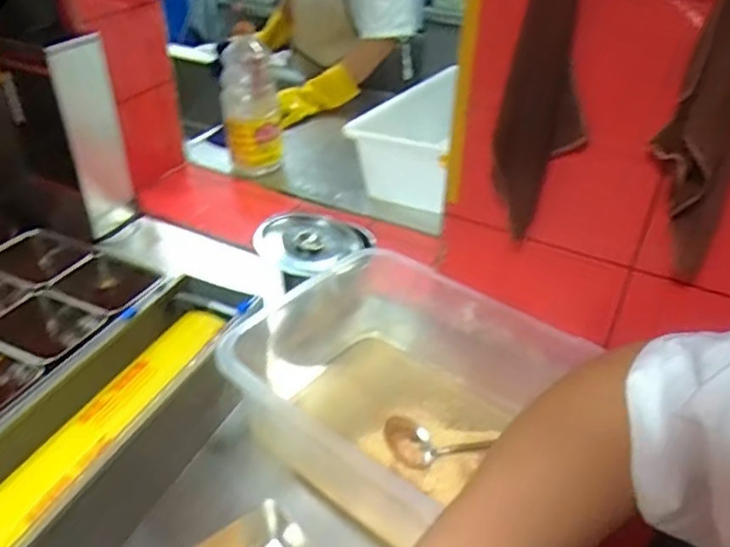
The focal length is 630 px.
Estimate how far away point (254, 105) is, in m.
1.244
